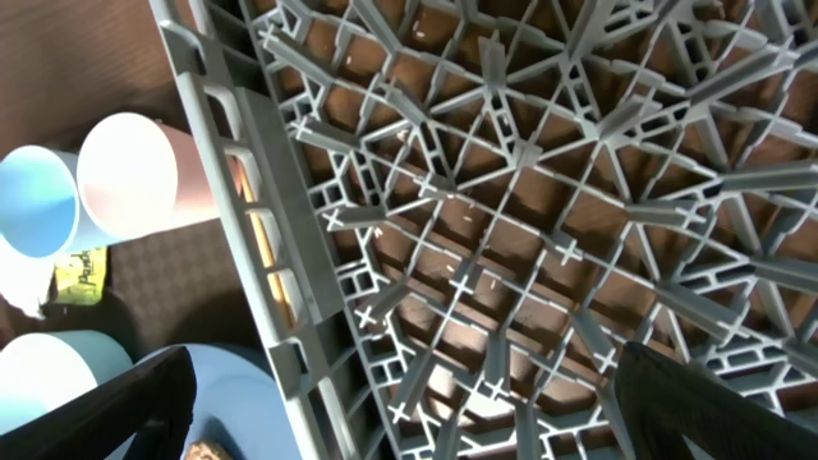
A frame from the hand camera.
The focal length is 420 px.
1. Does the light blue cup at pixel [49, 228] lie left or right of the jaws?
left
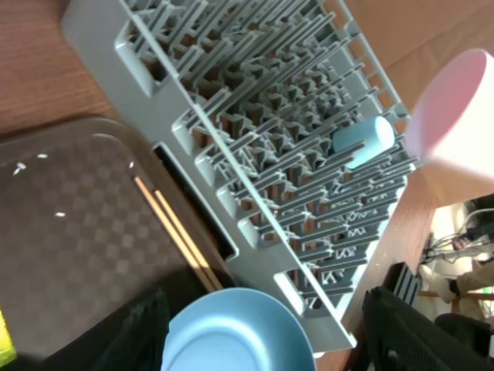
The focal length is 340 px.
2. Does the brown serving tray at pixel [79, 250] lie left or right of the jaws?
left
